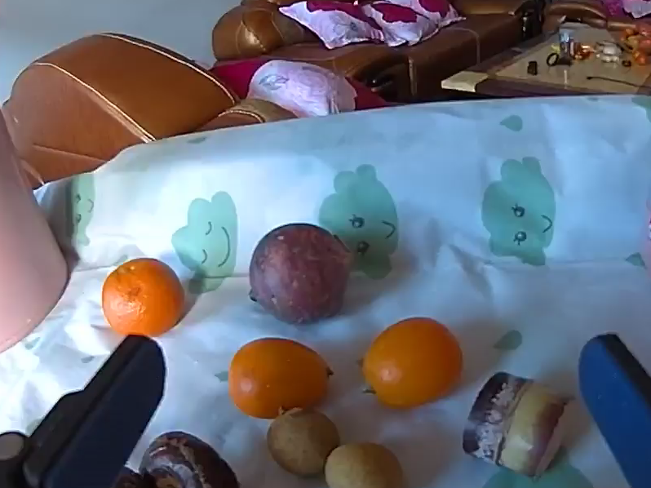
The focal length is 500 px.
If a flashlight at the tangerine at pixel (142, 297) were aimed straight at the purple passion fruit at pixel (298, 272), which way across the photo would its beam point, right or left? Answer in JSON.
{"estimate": "right"}
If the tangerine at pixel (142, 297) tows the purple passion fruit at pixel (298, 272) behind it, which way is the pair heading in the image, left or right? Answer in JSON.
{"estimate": "left"}
